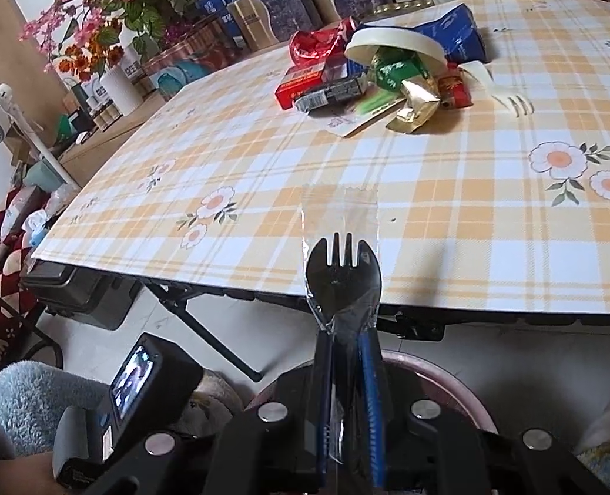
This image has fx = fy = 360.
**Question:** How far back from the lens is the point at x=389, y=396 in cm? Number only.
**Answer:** 8.6

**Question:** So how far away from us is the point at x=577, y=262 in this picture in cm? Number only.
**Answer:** 13.5

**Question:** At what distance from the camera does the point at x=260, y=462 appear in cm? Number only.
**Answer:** 6.3

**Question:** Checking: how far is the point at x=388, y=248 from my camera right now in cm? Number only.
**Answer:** 19.3

